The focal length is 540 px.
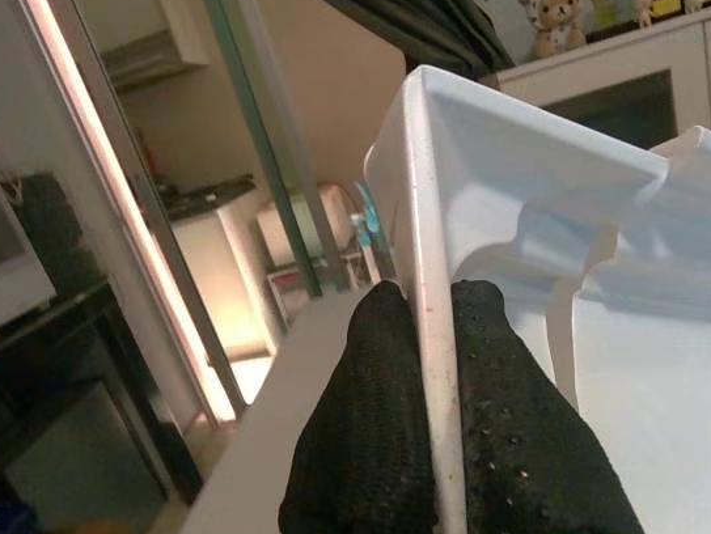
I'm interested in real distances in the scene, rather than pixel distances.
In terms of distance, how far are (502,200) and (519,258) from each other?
18 mm

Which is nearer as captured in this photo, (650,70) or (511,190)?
(511,190)

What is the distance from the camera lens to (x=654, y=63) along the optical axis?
0.906 m

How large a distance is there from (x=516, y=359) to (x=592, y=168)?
2.03 inches

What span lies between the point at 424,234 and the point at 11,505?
3.571 ft

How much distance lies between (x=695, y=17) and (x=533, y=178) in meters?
1.035

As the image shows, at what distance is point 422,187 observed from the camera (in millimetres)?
81

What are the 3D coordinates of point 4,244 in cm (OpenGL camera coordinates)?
(-66.0, 4.3, -104.4)

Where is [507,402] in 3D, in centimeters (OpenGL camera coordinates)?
(1.8, -1.6, -6.1)

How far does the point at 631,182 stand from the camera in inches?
4.10

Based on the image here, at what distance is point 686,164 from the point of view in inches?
4.08

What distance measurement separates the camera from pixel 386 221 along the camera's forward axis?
93mm

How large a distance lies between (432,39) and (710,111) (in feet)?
1.917

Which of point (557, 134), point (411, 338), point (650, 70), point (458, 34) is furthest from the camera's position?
point (458, 34)

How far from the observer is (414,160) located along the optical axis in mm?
83

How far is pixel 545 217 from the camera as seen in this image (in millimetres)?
114

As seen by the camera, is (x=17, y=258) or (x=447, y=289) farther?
(x=17, y=258)

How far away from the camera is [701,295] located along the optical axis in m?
0.150

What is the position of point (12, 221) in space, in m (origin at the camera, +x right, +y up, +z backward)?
(-0.661, 0.087, -1.068)

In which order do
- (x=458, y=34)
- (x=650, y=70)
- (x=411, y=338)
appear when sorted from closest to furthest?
(x=411, y=338) → (x=650, y=70) → (x=458, y=34)

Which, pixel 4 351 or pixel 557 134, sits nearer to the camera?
pixel 557 134

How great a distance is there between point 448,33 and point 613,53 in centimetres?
40.2

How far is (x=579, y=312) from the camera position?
0.135 meters
